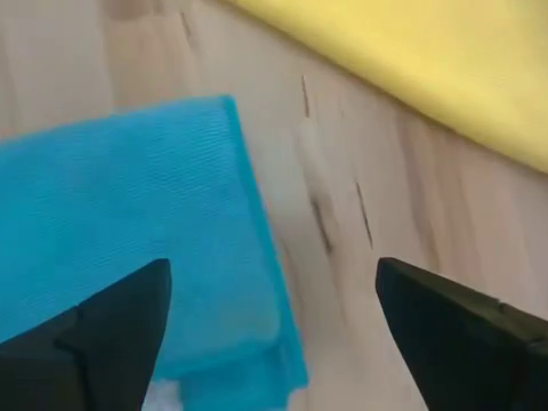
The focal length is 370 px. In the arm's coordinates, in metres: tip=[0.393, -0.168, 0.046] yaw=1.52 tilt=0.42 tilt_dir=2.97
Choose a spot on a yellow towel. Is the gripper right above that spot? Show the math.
Yellow towel: at (490, 63)
Where the gripper would land: (262, 261)
Offset right in the picture ~ 0.105 m
Offset up in the picture ~ 0.086 m
Picture right, in the arm's axes = (cos(yaw), sin(yaw)) = (cos(1.52), sin(1.52)) = (0.051, 0.999)
Picture up, in the arm's axes = (-sin(yaw), cos(yaw)) = (-0.999, 0.051)
Move = offset right * picture right + offset up * picture up = 0.105 * (0.051, 0.999) + 0.086 * (-0.999, 0.051) = (-0.081, 0.109) m
New position = tip + move = (0.393, -0.168) + (-0.081, 0.109) = (0.312, -0.059) m
Distance to move = sqrt((-0.081)**2 + 0.109**2) = 0.136 m
Lined up (within 0.02 m)? 0.136 >= 0.02, so no
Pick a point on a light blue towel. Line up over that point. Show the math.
Light blue towel: at (15, 223)
Where the gripper would land: (262, 261)
Offset right in the picture ~ -0.090 m
Offset up in the picture ~ 0.013 m
Picture right, in the arm's axes = (cos(yaw), sin(yaw)) = (cos(1.52), sin(1.52)) = (0.051, 0.999)
Picture up, in the arm's axes = (-sin(yaw), cos(yaw)) = (-0.999, 0.051)
Move = offset right * picture right + offset up * picture up = -0.090 * (0.051, 0.999) + 0.013 * (-0.999, 0.051) = (-0.018, -0.089) m
New position = tip + move = (0.393, -0.168) + (-0.018, -0.089) = (0.375, -0.257) m
Distance to move = sqrt((-0.018)**2 + (-0.089)**2) = 0.091 m
Lined up before moving (within 0.02 m)? 0.091 >= 0.02, so no
